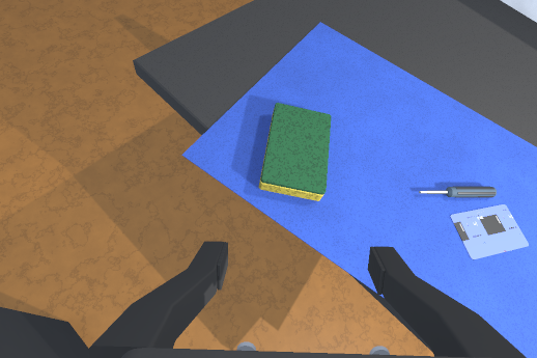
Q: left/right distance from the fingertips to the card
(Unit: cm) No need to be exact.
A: right by 24
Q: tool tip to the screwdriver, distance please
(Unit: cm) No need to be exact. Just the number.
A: 33
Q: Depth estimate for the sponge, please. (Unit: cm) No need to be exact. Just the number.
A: 37
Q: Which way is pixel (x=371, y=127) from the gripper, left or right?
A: right
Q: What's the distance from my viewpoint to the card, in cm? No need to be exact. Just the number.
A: 39
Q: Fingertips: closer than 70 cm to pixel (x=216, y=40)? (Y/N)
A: Y.
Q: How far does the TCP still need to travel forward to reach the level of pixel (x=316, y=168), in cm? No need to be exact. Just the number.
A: 22
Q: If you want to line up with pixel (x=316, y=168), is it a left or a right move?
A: right
